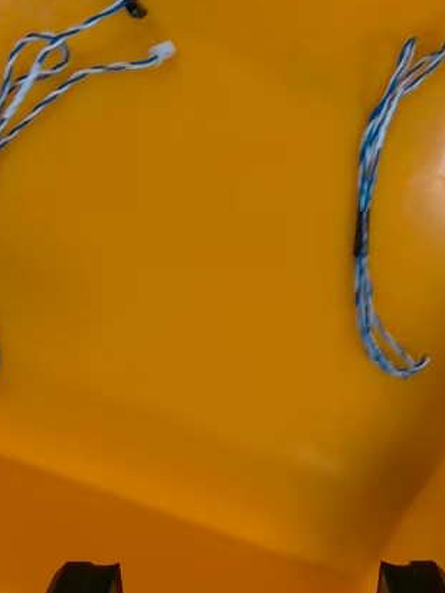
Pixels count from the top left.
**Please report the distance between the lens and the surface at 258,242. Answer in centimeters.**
23.3 centimeters

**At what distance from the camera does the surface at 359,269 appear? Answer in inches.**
9.2 inches

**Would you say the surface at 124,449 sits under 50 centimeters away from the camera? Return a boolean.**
True

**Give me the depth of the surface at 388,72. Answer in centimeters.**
21.5 centimeters

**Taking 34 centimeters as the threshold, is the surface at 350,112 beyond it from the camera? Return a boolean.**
False

